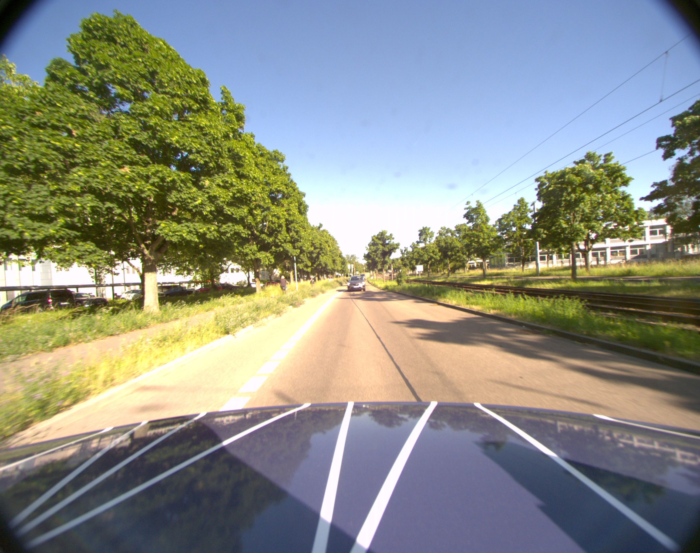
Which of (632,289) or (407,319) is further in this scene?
(632,289)

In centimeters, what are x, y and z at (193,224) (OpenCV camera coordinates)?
(-611, -213, 952)

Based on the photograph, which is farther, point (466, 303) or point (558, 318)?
point (466, 303)

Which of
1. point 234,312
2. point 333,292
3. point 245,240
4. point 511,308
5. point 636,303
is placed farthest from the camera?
point 333,292

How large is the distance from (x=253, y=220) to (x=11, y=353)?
10497 millimetres

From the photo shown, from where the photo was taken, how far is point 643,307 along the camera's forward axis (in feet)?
29.4

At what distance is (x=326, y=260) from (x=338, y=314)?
32549mm

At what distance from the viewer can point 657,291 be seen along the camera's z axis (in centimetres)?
1159

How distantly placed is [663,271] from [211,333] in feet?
111

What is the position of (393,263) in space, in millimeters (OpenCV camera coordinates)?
(5742, -2127, 33848)

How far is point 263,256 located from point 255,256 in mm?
1291

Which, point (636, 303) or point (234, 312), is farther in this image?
point (636, 303)

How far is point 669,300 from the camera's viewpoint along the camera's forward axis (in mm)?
10077

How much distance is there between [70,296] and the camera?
1813 centimetres

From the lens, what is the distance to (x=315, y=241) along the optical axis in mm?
32365

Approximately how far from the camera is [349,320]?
30.8ft

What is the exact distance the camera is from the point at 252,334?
302 inches

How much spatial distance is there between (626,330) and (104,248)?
16.6 m

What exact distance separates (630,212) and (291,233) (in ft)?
114

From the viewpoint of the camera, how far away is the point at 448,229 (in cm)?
3968

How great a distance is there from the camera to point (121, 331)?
741 centimetres

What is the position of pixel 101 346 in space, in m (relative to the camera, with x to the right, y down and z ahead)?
(-6.84, 1.84, 6.73)

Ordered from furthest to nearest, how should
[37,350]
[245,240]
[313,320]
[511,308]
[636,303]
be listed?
1. [245,240]
2. [636,303]
3. [313,320]
4. [511,308]
5. [37,350]
